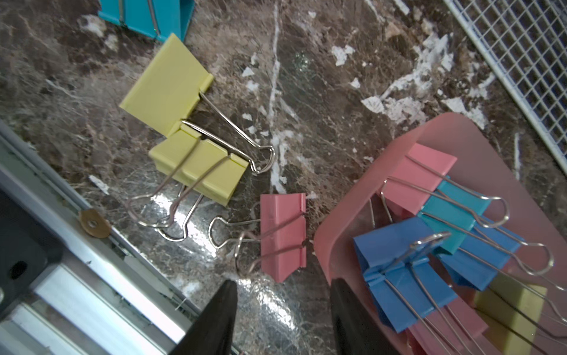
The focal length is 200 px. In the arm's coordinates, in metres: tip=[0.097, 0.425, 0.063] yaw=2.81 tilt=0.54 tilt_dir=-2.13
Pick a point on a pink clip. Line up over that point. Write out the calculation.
Pink clip: pixel (280, 207)
Where the gripper would land: (275, 267)
Offset right in the image ≈ 0.003 m
Offset up in the image ≈ 0.035 m
Image right, in the arm's axes = (cos(yaw), sin(yaw)) = (cos(2.81), sin(2.81)) = (-0.946, 0.326)
Image up, in the arm's axes = (-sin(yaw), cos(yaw)) = (-0.326, -0.946)
Move = offset right · image right + offset up · image up = 0.003 · (-0.946, 0.326) + 0.035 · (-0.326, -0.946) = (-0.014, -0.032) m
New position = tip + move = (0.097, 0.425) + (-0.014, -0.032) = (0.083, 0.393) m
Length of the move = √((-0.014)² + (-0.032)²) = 0.035 m
Already lined up (within 0.02 m)? 0.035 ≥ 0.02, so no
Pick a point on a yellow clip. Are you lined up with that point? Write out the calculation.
Yellow clip: pixel (162, 99)
Where the gripper would land: (275, 267)
Offset right in the image ≈ -0.070 m
Offset up in the image ≈ 0.096 m
Image right, in the arm's axes = (cos(yaw), sin(yaw)) = (cos(2.81), sin(2.81)) = (-0.946, 0.326)
Image up, in the arm's axes = (-sin(yaw), cos(yaw)) = (-0.326, -0.946)
Move = offset right · image right + offset up · image up = -0.070 · (-0.946, 0.326) + 0.096 · (-0.326, -0.946) = (0.035, -0.114) m
New position = tip + move = (0.097, 0.425) + (0.035, -0.114) = (0.132, 0.311) m
Length of the move = √(0.035² + (-0.114)²) = 0.119 m
Lined up (within 0.02 m)? 0.119 ≥ 0.02, so no
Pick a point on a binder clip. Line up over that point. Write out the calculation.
Binder clip: pixel (156, 19)
Where the gripper would land: (275, 267)
Offset right in the image ≈ -0.076 m
Offset up in the image ≈ 0.145 m
Image right, in the arm's axes = (cos(yaw), sin(yaw)) = (cos(2.81), sin(2.81)) = (-0.946, 0.326)
Image up, in the arm's axes = (-sin(yaw), cos(yaw)) = (-0.326, -0.946)
Move = offset right · image right + offset up · image up = -0.076 · (-0.946, 0.326) + 0.145 · (-0.326, -0.946) = (0.025, -0.162) m
New position = tip + move = (0.097, 0.425) + (0.025, -0.162) = (0.122, 0.263) m
Length of the move = √(0.025² + (-0.162)²) = 0.164 m
Already lined up (within 0.02 m)? 0.164 ≥ 0.02, so no
